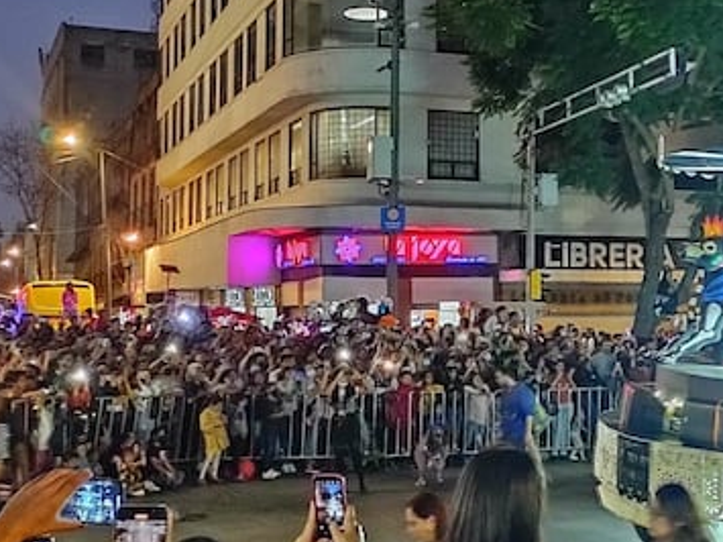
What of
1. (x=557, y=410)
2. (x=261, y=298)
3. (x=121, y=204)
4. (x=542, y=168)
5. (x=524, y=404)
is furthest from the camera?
(x=121, y=204)

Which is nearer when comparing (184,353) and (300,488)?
(300,488)

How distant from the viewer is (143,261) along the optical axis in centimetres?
6595

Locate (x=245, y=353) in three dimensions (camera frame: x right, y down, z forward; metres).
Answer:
(-1.78, 1.27, 18.75)

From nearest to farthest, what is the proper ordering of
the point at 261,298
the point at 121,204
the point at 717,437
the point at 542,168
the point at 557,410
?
1. the point at 717,437
2. the point at 557,410
3. the point at 542,168
4. the point at 261,298
5. the point at 121,204

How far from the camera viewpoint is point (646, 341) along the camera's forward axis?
23201mm

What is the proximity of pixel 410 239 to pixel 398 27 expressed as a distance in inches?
346

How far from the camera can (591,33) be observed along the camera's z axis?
24.9m

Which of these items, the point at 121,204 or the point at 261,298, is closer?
the point at 261,298

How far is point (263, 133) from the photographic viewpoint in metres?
38.6

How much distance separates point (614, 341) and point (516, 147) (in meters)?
10.6

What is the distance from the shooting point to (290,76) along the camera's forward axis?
109ft

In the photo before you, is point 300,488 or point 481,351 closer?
point 300,488

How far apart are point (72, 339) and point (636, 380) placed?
11181 mm

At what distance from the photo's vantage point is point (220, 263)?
41.7m

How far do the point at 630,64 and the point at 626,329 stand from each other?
41.9 ft

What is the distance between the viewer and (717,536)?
11304 mm

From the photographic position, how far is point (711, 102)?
80.7ft

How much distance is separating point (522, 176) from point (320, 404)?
1748 centimetres

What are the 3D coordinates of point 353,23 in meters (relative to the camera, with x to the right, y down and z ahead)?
(-0.21, -6.79, 32.45)

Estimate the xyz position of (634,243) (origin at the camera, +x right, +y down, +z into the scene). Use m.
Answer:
(8.07, -0.81, 34.46)

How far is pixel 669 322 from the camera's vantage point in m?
26.2

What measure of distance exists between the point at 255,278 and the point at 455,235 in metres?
8.30
